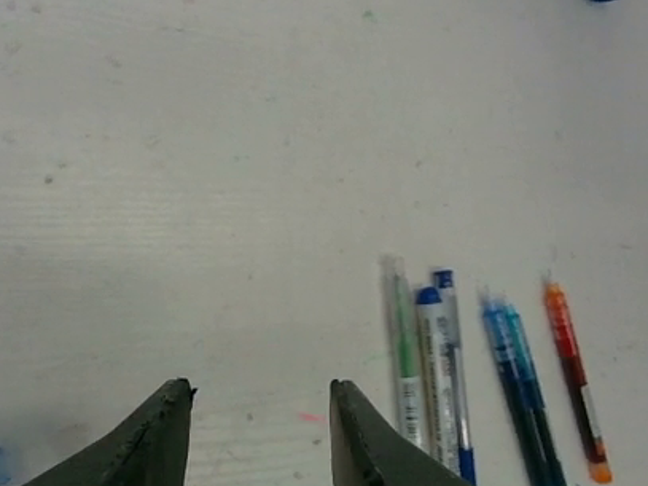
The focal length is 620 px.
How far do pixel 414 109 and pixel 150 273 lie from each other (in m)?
0.146

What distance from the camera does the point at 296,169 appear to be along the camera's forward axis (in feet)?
0.849

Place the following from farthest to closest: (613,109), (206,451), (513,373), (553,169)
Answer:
(613,109) > (553,169) > (513,373) > (206,451)

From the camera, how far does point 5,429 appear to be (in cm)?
19.4

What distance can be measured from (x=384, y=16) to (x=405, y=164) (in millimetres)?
68

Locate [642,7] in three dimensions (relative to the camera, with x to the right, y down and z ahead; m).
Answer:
(0.195, -0.144, 0.394)

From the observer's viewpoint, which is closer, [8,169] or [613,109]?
[8,169]

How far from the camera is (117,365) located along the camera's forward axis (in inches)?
8.43

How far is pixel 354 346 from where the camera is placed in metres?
0.266

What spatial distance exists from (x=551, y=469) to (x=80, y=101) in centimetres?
27.5

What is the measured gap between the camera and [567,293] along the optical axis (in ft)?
1.111

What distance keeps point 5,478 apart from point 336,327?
0.135 metres

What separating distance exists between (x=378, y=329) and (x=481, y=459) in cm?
9.0

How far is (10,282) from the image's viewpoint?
0.654 ft

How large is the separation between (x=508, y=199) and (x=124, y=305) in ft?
0.653

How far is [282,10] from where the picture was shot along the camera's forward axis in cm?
26.2

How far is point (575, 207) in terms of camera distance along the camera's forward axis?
1.139 ft

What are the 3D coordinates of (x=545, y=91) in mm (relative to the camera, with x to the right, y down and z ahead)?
(118, -81, 342)

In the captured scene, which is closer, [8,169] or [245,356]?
[8,169]

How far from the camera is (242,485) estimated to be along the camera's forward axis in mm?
234

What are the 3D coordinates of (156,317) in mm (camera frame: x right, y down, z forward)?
(-61, 27, 223)

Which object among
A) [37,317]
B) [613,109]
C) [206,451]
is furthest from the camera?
[613,109]

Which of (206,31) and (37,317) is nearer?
(37,317)
